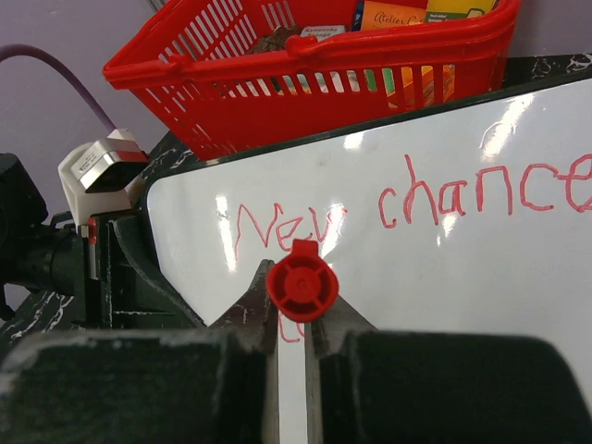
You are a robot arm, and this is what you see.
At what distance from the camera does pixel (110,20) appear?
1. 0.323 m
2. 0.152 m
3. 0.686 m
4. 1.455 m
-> 3
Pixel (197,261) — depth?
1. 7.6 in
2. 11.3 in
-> 2
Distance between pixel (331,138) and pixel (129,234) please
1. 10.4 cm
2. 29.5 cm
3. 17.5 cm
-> 3
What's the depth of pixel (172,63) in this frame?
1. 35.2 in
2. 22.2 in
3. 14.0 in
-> 3
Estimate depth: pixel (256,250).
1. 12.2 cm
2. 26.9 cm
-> 2
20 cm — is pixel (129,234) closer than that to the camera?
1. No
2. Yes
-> 1
